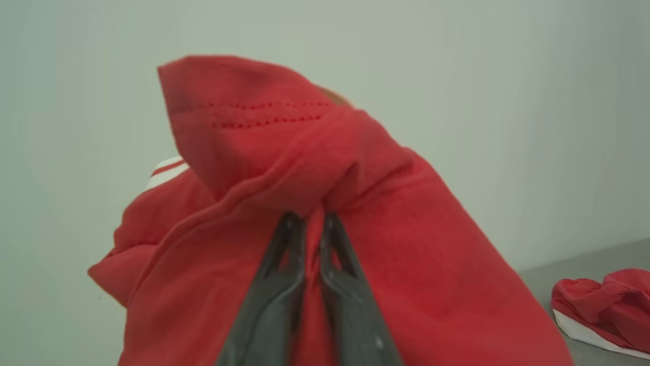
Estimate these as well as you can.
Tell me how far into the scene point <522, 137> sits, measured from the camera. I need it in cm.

78.4 cm.

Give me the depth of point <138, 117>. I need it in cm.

47.9 cm.

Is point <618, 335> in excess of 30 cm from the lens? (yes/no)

Yes.

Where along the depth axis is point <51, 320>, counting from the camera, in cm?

47.3 cm.

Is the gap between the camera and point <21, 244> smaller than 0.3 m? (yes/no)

No.

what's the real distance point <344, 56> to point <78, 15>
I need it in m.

0.355 m.

